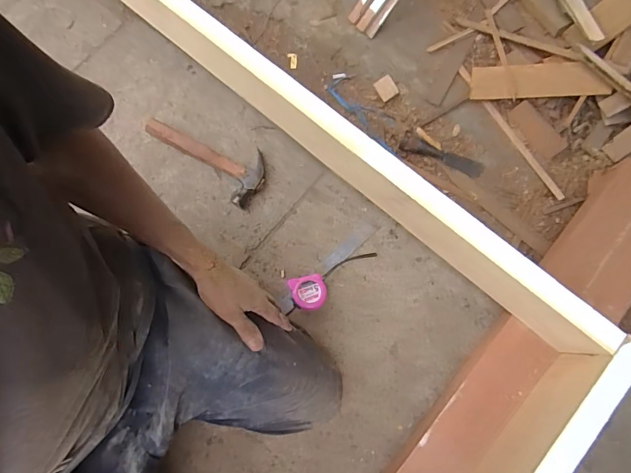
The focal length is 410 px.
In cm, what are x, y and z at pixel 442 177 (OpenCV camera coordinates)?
(27.9, -12.9, 89.9)

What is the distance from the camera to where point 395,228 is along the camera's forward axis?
0.842 meters

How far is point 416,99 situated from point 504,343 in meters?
0.548

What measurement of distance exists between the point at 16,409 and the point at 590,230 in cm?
90.4

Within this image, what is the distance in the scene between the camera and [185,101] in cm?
93.6

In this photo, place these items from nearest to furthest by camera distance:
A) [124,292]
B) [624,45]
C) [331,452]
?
[124,292] < [331,452] < [624,45]

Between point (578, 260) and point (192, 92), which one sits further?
point (192, 92)

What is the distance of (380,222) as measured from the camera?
2.757ft

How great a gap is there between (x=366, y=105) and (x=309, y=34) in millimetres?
220

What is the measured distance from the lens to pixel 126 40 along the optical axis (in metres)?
0.965

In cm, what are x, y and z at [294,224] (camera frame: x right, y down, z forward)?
(-4.4, -2.5, 84.1)

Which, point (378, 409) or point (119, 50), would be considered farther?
point (119, 50)

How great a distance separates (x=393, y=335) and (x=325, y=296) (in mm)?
148

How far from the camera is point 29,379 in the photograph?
0.280 meters

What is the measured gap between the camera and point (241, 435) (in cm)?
73.7

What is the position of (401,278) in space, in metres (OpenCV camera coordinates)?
(0.169, 0.083, 0.809)

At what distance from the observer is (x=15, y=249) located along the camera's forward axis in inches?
9.70

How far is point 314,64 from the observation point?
0.963m

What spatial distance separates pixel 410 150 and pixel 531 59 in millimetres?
344

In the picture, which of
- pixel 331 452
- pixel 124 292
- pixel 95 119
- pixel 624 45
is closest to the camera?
pixel 95 119

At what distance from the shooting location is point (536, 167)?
883mm

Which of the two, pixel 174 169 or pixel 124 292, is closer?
pixel 124 292

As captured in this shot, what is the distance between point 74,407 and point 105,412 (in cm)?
13.2
